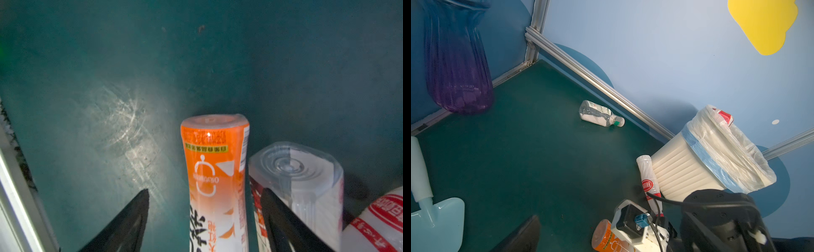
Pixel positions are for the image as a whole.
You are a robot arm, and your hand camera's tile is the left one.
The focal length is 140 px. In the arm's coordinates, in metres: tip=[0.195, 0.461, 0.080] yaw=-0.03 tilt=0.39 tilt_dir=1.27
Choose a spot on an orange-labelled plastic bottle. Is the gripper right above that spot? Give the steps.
Orange-labelled plastic bottle: at (215, 174)
Spot straight below the gripper: (198, 187)
Error right in the image ≈ 0.012 m
Error up in the image ≈ 0.010 m
Image right, in the arm's axes = (cos(yaw), sin(yaw)) = (cos(-0.03), sin(-0.03)) = (1.000, -0.030)
Image up, in the arm's axes = (-sin(yaw), cos(yaw)) = (0.030, 1.000)
Move = error right × image right + error up × image up = 0.012 × (1.000, -0.030) + 0.010 × (0.030, 1.000) = (0.012, 0.010) m
New position = tip + move = (0.195, 0.461) + (0.012, 0.010) = (0.207, 0.471) m
Distance to move = √(0.012² + 0.010²) = 0.016 m
Lined up (within 0.02 m)? 0.016 < 0.02, so yes
